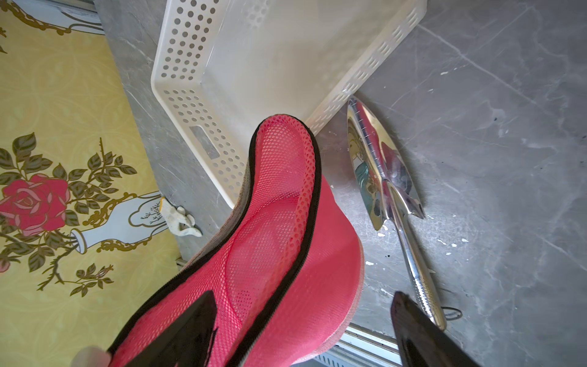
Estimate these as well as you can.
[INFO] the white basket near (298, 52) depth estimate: 28.6 centimeters
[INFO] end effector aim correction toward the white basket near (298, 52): 0.5 centimeters left, 11.3 centimeters up
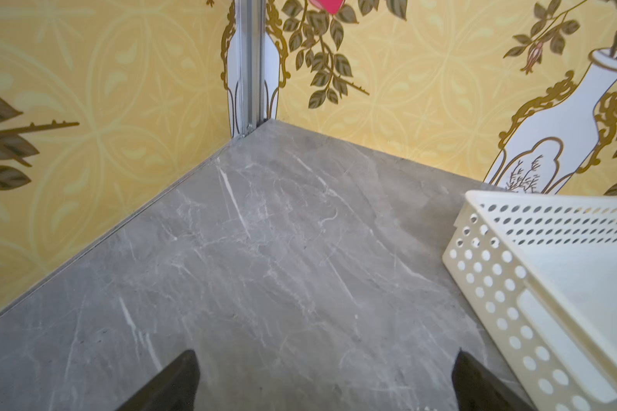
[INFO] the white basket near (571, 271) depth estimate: 31.3 centimeters
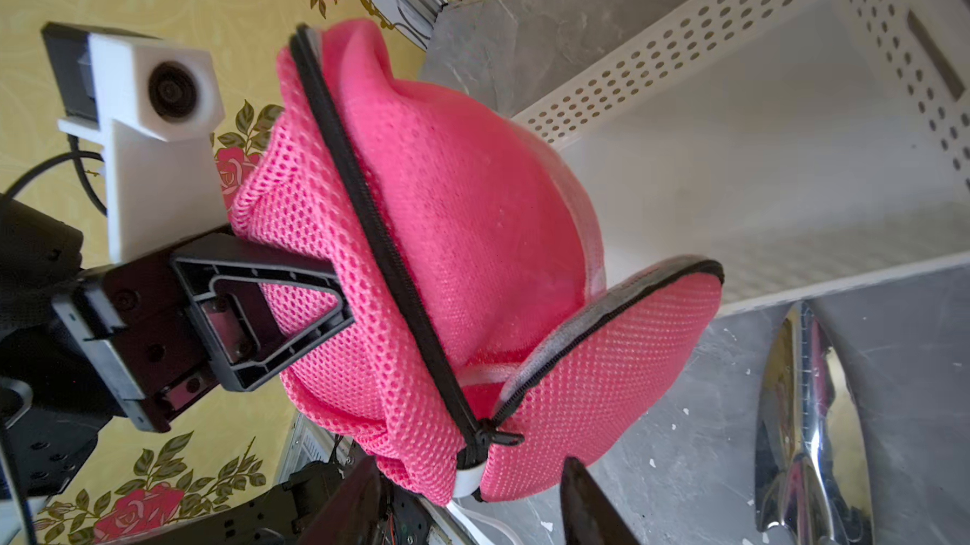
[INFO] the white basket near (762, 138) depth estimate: 32.9 centimeters
